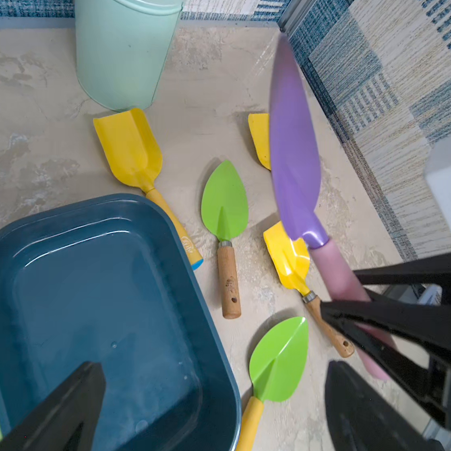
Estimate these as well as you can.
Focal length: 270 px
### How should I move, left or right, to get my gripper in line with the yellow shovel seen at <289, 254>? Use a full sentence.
To grasp the yellow shovel seen at <289, 254>, the jaws have to slide right.

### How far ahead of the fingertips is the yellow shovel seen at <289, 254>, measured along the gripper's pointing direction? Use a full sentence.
In the gripper's forward direction, the gap from the tips to the yellow shovel seen at <289, 254> measures 0.257 meters.

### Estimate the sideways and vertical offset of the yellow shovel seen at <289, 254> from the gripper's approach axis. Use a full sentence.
The sideways and vertical offset from the gripper's axis to the yellow shovel seen at <289, 254> is 0.103 meters right and 0.122 meters down.

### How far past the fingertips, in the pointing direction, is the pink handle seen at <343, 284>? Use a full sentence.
The approach depth from the fingertips to the pink handle seen at <343, 284> is about 0.065 meters.

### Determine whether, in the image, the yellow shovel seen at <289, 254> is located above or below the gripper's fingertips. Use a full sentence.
The yellow shovel seen at <289, 254> appears above the gripper's fingertips in the image.

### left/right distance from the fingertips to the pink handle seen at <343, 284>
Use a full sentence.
The arm's lateral step to align the jaws with the pink handle seen at <343, 284> is 0.075 meters right.

